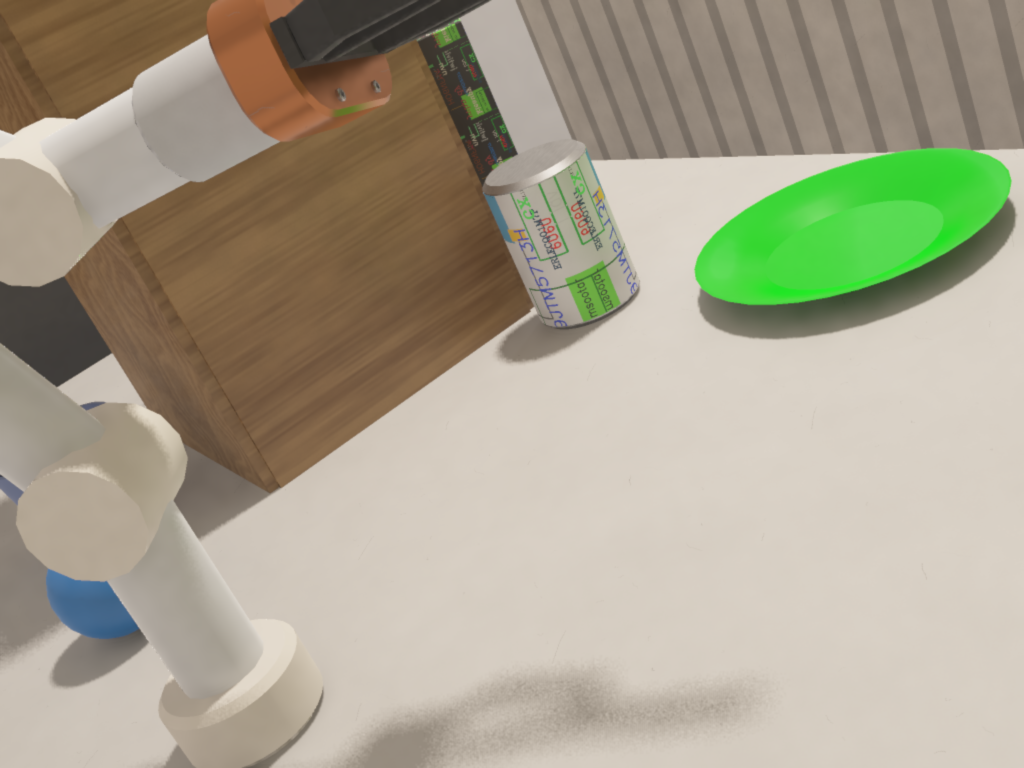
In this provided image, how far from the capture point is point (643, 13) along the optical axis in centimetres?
132.0

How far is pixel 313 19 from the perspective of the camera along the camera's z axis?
1.305 feet

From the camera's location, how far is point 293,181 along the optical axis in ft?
2.521

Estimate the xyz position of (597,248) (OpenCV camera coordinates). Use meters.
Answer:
(0.056, -0.089, 0.799)

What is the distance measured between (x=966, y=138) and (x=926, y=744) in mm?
812

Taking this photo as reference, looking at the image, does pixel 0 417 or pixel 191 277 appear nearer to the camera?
pixel 0 417

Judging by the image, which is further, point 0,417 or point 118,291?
point 118,291

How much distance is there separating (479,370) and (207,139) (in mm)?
393

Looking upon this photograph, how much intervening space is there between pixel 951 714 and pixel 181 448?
1.098 ft

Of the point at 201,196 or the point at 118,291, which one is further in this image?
the point at 118,291

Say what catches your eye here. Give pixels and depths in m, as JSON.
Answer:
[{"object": "can", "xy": [562, 234], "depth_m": 0.788}]

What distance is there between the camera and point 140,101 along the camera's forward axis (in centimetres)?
45.8

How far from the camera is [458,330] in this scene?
0.851 meters

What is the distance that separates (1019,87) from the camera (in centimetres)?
102.5

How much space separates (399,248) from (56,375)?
25.82 inches

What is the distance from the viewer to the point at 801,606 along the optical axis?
0.494 m

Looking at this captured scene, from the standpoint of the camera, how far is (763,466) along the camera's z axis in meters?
0.591

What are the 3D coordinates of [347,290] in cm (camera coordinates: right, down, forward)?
(-10.8, -6.1, 80.0)
